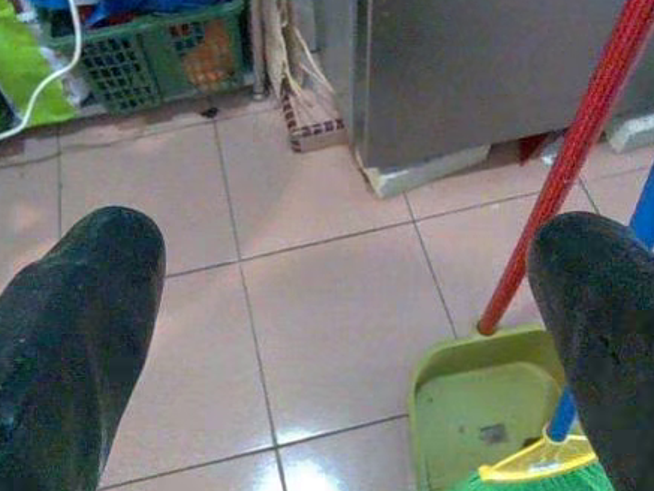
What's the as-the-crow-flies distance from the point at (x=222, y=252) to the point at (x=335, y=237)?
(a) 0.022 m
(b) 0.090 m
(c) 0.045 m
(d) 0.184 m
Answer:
d
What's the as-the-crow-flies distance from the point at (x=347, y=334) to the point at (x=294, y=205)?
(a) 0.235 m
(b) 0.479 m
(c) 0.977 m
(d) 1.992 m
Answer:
a
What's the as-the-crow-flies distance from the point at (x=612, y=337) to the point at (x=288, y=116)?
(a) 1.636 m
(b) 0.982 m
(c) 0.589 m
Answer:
b
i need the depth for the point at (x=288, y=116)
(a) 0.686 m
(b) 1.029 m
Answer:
b
